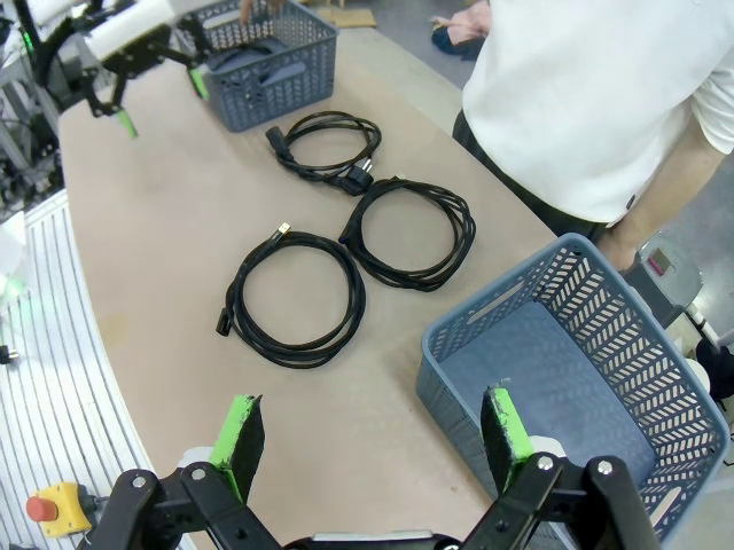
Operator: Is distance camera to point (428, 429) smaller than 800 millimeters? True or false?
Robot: true
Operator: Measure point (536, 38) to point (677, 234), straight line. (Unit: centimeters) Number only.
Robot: 193.8
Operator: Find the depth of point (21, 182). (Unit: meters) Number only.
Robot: 1.692
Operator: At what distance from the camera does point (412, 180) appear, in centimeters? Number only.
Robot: 59.2
